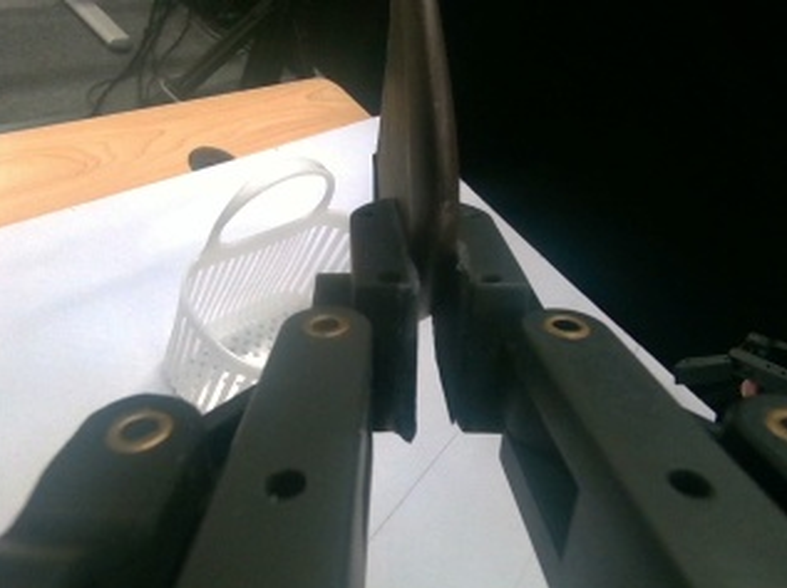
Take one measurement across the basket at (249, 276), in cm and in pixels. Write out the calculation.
True span ≈ 15.0 cm
Opposite edges: (169, 380), (333, 181)
Apparent span = √((333 − 169)² + (380 − 181)²) = 258 px
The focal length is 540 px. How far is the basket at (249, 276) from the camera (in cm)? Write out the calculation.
Distance from the camera = focal length × true span / apparent span = 540 × 15.0 / 258 = 31.4 cm
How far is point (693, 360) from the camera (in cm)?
43.9
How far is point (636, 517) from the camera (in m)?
0.050
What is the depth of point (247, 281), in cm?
34.2
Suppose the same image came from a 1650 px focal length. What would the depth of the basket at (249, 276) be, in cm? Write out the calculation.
Distance from the camera = focal length × true span / apparent span = 1650 × 15.0 / 258 = 95.9 cm
